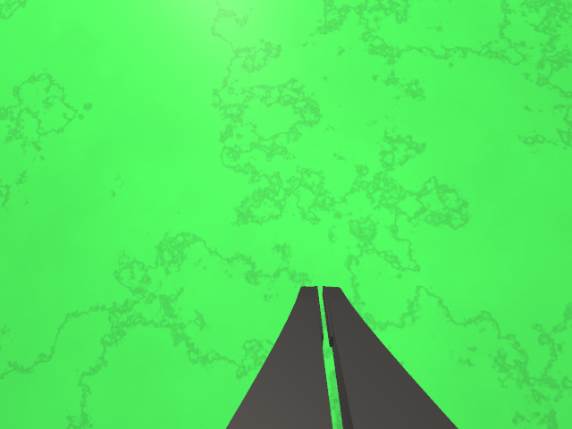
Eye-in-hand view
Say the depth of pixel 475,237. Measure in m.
0.107 meters or so.
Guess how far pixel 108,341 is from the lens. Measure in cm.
It's roughly 11.5 centimeters from the lens.
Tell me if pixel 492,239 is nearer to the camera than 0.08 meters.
no
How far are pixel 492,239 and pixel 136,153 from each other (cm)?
About 18.3 centimeters.
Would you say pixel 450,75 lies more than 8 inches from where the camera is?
no
